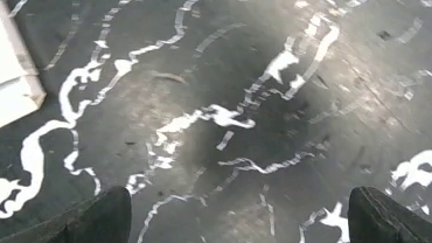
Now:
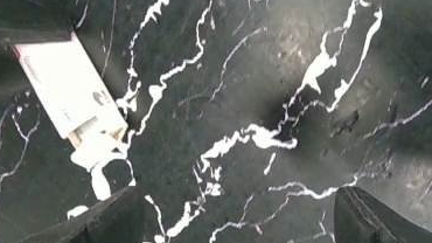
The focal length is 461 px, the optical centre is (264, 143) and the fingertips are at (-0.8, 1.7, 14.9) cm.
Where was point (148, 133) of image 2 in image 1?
[106, 104]
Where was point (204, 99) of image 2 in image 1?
[174, 78]
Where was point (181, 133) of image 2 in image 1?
[142, 107]
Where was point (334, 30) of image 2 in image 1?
[297, 35]
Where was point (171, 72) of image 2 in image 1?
[145, 49]
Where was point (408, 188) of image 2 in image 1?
[338, 167]
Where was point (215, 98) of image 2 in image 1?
[184, 78]
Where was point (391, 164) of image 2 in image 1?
[329, 146]
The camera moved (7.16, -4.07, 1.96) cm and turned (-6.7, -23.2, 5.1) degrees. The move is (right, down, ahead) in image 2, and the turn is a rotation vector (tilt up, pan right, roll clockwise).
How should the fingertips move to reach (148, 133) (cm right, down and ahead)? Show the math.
In image 1: (106, 104)
Lens distortion: small
Corrected for the turn = (106, 104) rotated by (6.7, 23.2, -5.1) degrees = (293, 57)
Shift in x = 293 - 148 = 145 px
Pixels from centre = 293 - 264 = 29 px
Depth = (focal length · move right - pixels from centre · move ahead) / shift = (461 · 7.16 - 29 · 1.96) / 145 = (3300.76 - 56.84) / 145 = 3243.92 / 145 = 22.4 cm
Right of the camera = (x - centre x) · depth / focal length = (148 - 264) · 22.4 / 461 = -5.6 cm
Down from the camera = (y - centre y) · depth / focal length = (133 - 143) · 22.4 / 461 = -0.5 cm
Offset = (right, down, depth) - fingertips = (-5.6, -0.5, 22.4) - (-0.8, 1.7, 14.9) = (-4.8, -2.2, 7.5) cm
Is that point where the fingertips would close? no
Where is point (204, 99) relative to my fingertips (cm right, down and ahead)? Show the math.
In image 1: (174, 78)
Lens distortion: small
Corrected for the turn = (174, 78) rotated by (6.7, 23.2, -5.1) degrees = (355, 21)
Shift in x = 355 - 204 = 151 px
Pixels from centre = 355 - 264 = 91 px
Depth = (focal length · move right - pixels from centre · move ahead) / shift = (461 · 7.16 - 91 · 1.96) / 151 = (3300.76 - 178.36) / 151 = 3122.4 / 151 = 20.7 cm
Right of the camera = (x - centre x) · depth / focal length = (204 - 264) · 20.7 / 461 = -2.7 cm
Down from the camera = (y - centre y) · depth / focal length = (99 - 143) · 20.7 / 461 = -2.0 cm
Offset = (right, down, depth) - fingertips = (-2.7, -2.0, 20.7) - (-0.8, 1.7, 14.9) = (-1.9, -3.7, 5.8) cm
Is that point where the fingertips would close? no
